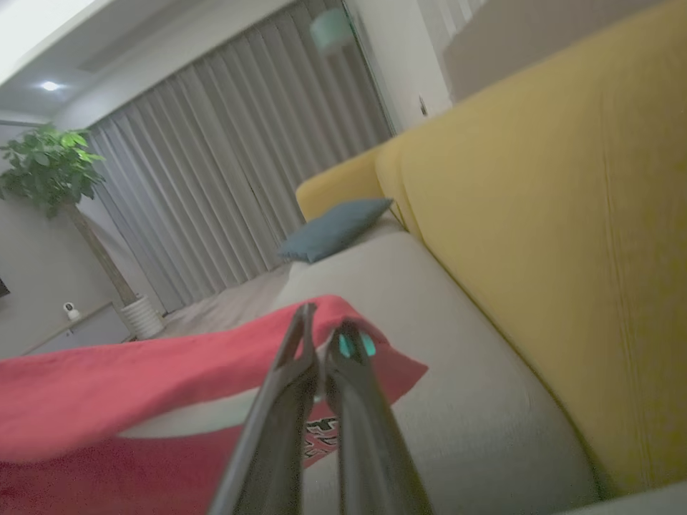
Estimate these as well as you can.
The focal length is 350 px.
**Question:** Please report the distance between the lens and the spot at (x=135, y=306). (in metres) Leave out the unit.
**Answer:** 2.99

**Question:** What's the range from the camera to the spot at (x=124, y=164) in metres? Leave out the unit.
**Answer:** 3.49

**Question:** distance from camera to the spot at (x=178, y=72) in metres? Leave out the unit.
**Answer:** 3.29

